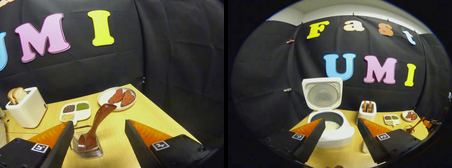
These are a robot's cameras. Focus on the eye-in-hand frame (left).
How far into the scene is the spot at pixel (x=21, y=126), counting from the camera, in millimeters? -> 343 millimeters.
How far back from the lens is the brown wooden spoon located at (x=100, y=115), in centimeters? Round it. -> 22 centimeters.
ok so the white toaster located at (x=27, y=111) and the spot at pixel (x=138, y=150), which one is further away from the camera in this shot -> The white toaster located at (x=27, y=111).
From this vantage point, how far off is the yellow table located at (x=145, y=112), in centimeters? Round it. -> 41 centimeters.
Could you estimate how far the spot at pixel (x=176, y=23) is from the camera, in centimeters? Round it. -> 49 centimeters.
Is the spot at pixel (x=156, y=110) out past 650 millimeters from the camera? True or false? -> False.
